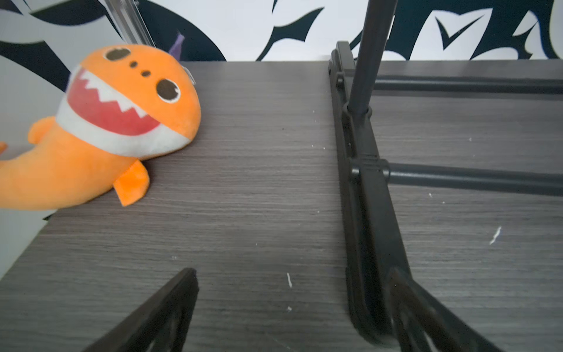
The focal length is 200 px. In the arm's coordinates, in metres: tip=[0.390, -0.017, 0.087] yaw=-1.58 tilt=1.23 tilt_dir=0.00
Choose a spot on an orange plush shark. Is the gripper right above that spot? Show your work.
Orange plush shark: at (115, 122)
Going straight down, the gripper lands at: (288, 309)
Error right in the image: about -0.159 m
Error up in the image: about 0.125 m
Image right, in the arm's axes = (cos(yaw), sin(yaw)) = (cos(-1.58), sin(-1.58)) = (-0.009, -1.000)
Image up, in the arm's axes = (-sin(yaw), cos(yaw)) = (1.000, -0.009)
Move = error right * image right + error up * image up = -0.159 * (-0.009, -1.000) + 0.125 * (1.000, -0.009) = (0.126, 0.158) m
Goal = tip + move = (0.390, -0.017) + (0.126, 0.158) = (0.516, 0.141) m
Length of the move = sqrt(0.126^2 + 0.158^2) = 0.202 m
Lined up (within 0.02 m)? 0.202 >= 0.02, so no
